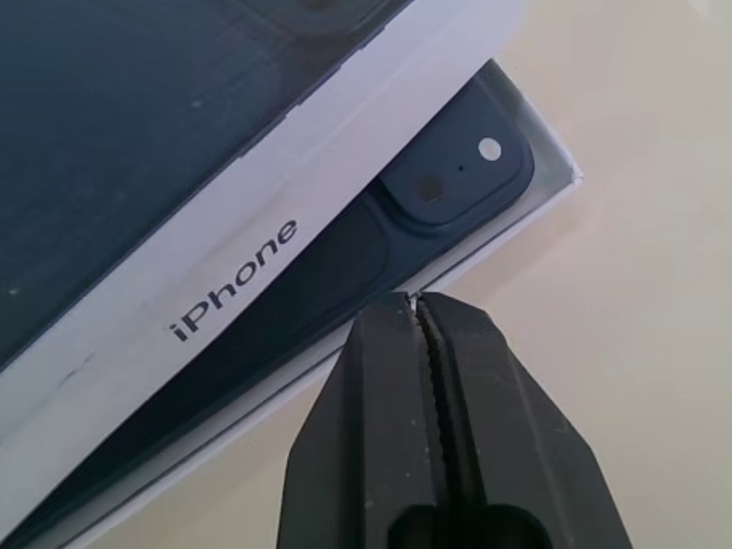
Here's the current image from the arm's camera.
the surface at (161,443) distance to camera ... 13.0 cm
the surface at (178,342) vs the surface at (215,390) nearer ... the surface at (178,342)
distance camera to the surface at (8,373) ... 9.3 cm
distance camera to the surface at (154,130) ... 10.9 cm
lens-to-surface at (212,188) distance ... 10.5 cm
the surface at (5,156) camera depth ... 10.7 cm
